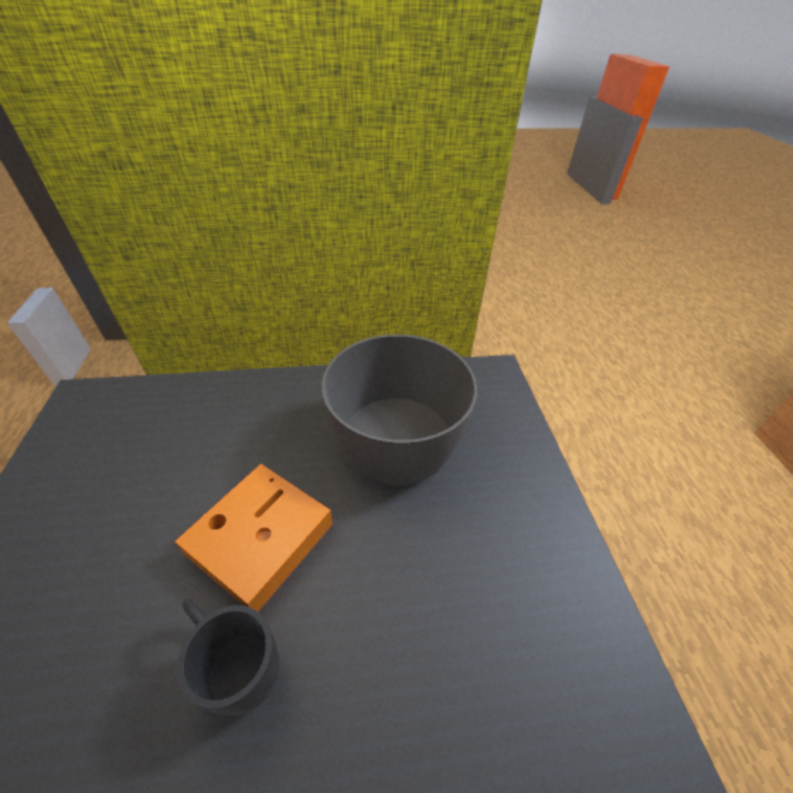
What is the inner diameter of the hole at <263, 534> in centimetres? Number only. 1.6
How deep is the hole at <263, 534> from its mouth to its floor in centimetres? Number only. 0.8
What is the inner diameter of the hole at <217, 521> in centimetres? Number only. 1.8
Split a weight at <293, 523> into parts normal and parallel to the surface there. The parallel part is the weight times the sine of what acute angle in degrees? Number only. 0
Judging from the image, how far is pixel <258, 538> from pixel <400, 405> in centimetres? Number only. 26.4
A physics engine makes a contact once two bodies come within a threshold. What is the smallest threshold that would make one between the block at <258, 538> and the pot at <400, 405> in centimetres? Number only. 6.4
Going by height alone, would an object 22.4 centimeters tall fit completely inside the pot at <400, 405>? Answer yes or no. no
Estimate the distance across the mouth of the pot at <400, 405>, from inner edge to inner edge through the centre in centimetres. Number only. 17.6
